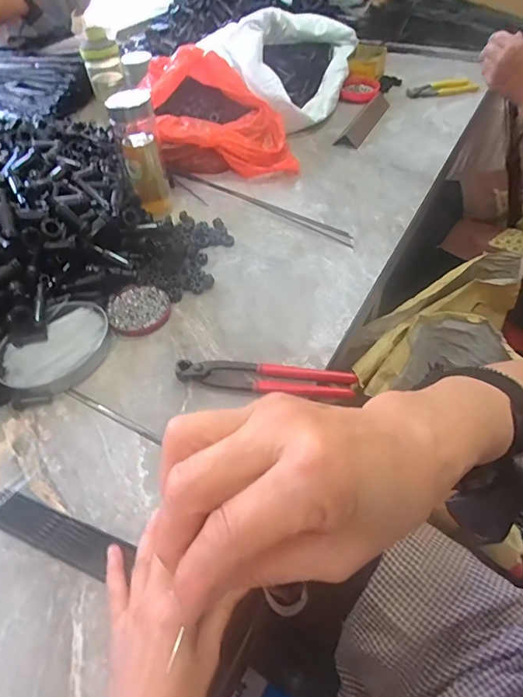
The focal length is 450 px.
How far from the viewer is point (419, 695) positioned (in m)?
0.46

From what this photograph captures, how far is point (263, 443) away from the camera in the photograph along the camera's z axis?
0.571 ft

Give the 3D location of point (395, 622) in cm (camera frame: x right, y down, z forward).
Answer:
(13.9, 28.4, 47.2)

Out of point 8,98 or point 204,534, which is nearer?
point 204,534

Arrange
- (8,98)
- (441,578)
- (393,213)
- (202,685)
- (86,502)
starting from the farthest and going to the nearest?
1. (8,98)
2. (393,213)
3. (441,578)
4. (86,502)
5. (202,685)

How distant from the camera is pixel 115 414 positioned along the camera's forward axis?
0.49 meters

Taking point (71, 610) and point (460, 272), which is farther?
point (460, 272)

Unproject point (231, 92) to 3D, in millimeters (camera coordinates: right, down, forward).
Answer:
(-59, -494, 847)

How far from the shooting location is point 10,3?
1.22m

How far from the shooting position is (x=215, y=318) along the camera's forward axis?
1.893ft

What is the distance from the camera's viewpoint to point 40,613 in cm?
36.9

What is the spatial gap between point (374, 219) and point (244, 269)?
23.0 cm

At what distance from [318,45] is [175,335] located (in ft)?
2.67

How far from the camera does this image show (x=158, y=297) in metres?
0.59

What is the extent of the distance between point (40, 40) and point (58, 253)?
4.542 feet

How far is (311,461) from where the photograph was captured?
16.0 cm

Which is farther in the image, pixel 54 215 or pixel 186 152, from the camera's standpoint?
pixel 186 152

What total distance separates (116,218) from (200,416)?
510 millimetres

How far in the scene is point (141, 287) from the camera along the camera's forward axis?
1.976 ft

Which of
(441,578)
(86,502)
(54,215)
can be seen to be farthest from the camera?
(54,215)

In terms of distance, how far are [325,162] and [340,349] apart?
36.5cm

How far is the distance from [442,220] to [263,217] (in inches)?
16.36

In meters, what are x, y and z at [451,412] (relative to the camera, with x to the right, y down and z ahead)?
(0.101, 0.034, 0.239)
